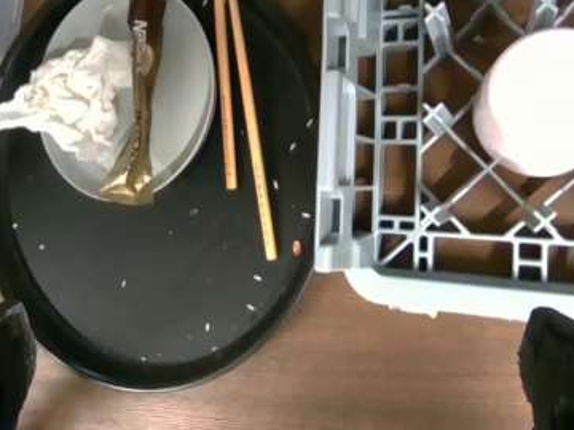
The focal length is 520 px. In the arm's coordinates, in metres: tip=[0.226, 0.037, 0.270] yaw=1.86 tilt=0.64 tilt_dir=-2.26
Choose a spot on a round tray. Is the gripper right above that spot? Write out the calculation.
Round tray: pixel (153, 293)
Where the gripper would land: (431, 230)
Error right in the picture ≈ -0.226 m
Error up in the picture ≈ -0.063 m
Picture right, in the arm's axes = (cos(yaw), sin(yaw)) = (cos(1.86), sin(1.86)) = (-0.285, 0.958)
Picture up, in the arm's axes = (-sin(yaw), cos(yaw)) = (-0.958, -0.285)
Move = error right × picture right + error up × picture up = -0.226 × (-0.285, 0.958) + (-0.063) × (-0.958, -0.285) = (0.125, -0.199) m
Goal = tip + move = (0.226, 0.037) + (0.125, -0.199) = (0.351, -0.162) m
Distance to move = √(0.125² + (-0.199)²) = 0.235 m
Lined up (within 0.02 m)? 0.235 ≥ 0.02, so no
